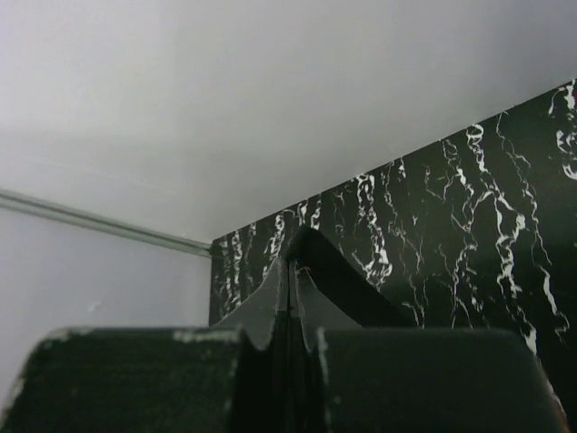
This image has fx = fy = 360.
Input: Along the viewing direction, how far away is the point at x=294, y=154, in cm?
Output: About 64.6 cm
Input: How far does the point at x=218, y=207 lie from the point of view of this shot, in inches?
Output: About 32.8 in
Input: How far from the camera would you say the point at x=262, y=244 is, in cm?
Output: About 87.2 cm
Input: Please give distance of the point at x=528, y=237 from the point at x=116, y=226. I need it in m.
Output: About 0.841 m
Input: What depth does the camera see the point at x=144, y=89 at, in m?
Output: About 0.487 m
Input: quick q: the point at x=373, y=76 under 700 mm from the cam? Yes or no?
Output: Yes
